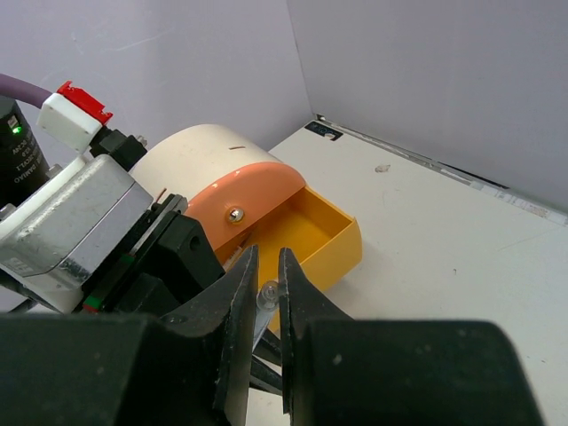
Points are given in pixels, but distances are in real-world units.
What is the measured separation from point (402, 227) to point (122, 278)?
0.523 m

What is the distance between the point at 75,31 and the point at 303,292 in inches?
25.24

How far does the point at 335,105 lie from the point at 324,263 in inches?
21.23

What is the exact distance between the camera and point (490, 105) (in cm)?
54.9

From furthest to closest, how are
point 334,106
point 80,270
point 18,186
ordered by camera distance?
1. point 334,106
2. point 18,186
3. point 80,270

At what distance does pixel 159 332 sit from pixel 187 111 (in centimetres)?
73.9

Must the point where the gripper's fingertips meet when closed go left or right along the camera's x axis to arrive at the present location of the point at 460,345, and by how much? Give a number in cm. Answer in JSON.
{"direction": "right", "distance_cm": 2.3}

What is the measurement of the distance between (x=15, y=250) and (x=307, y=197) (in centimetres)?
40.5

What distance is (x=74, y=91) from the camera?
12.1 cm

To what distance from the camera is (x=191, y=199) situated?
39.5 cm

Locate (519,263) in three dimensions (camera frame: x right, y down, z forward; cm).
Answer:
(34.5, 6.6, 50.4)

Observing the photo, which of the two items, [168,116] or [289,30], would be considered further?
[289,30]

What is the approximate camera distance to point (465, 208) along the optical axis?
59.3 centimetres

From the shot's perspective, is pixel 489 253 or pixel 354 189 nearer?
pixel 489 253

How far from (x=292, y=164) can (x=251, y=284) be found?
0.693 metres

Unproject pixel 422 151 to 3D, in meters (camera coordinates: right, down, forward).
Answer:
(0.286, -0.139, 0.720)

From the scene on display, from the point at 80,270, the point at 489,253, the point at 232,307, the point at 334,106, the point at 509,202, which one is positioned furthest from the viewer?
the point at 334,106

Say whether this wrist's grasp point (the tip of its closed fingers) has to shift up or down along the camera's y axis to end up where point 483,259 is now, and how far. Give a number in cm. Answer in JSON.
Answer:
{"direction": "down", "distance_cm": 4.6}

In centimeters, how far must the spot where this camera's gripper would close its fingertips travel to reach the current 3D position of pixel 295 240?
36.3

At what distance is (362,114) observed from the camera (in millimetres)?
787

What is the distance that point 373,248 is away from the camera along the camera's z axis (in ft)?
1.920

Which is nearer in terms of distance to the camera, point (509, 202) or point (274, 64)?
point (509, 202)

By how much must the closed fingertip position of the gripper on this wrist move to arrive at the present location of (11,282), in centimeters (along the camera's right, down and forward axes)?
(-14.5, 1.9, 4.1)

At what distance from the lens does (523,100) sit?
505mm

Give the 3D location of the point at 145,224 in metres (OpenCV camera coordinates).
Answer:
(-0.070, 0.003, 0.175)

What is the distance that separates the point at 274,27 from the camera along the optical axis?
74.7cm

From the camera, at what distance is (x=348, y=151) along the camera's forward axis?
773 millimetres
